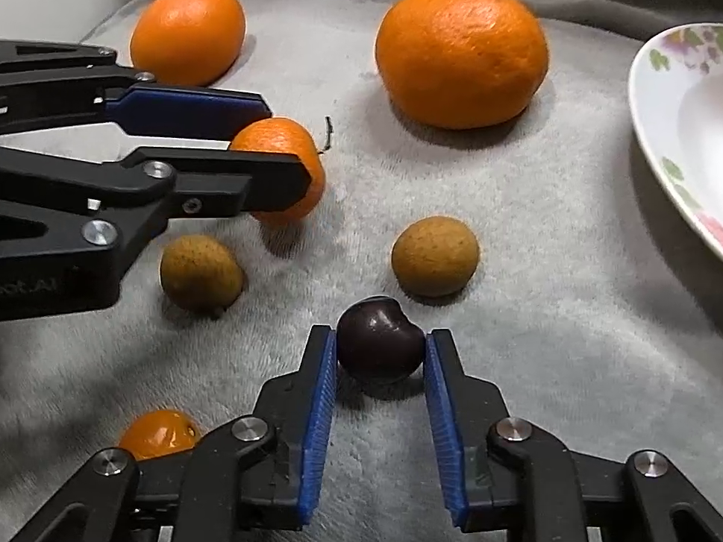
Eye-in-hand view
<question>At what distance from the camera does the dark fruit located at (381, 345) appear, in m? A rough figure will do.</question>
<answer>0.11 metres.</answer>
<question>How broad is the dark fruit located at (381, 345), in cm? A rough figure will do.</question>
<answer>About 2 centimetres, judging by the image.</answer>
